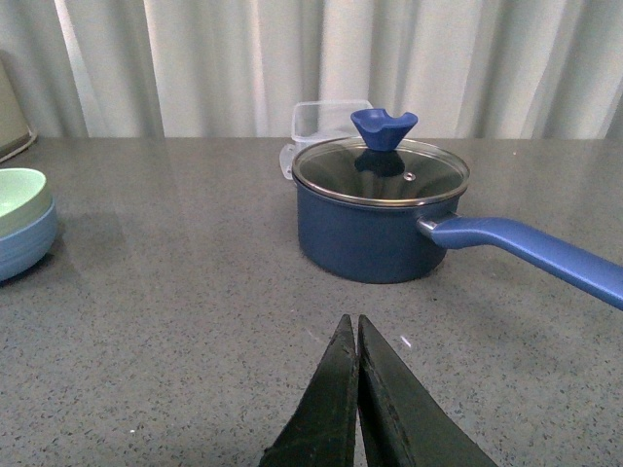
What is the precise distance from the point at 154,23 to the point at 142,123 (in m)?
0.193

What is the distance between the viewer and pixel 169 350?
0.974ft

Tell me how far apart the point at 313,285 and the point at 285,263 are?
4.6 cm

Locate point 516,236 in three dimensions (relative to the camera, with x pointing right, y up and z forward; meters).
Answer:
(0.137, 0.001, 0.258)

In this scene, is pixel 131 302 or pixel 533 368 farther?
pixel 131 302

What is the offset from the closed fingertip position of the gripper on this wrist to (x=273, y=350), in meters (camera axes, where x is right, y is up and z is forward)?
(-0.038, -0.064, 0.196)

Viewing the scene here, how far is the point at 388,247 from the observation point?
339 millimetres

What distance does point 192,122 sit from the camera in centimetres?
75.4

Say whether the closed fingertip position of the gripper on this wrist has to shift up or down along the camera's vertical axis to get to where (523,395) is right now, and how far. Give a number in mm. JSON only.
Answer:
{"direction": "down", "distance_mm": 85}

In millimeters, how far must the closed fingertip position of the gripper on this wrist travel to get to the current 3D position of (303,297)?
253

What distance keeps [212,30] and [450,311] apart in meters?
0.628

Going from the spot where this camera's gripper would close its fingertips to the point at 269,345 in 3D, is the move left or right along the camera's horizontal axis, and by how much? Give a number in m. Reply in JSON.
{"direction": "left", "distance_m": 0.041}

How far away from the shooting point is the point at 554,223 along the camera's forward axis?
47.3cm

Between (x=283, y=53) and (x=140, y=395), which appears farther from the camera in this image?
(x=283, y=53)

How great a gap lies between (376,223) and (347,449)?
27.4 centimetres

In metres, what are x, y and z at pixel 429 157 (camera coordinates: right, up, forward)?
(0.122, 0.084, 0.400)

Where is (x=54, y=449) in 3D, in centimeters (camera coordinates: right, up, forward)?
(-15.5, -12.7, 23.2)

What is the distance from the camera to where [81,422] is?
24.6 cm

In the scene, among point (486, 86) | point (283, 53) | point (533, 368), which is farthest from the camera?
point (486, 86)

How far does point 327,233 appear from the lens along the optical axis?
35.5 centimetres

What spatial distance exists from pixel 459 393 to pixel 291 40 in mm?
626

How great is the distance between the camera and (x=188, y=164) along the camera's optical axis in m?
0.637

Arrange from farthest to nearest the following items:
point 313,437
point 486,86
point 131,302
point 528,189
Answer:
point 486,86 > point 528,189 > point 131,302 > point 313,437

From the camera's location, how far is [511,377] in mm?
276

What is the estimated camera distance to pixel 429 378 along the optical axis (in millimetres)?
275

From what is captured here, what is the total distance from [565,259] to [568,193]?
0.386m
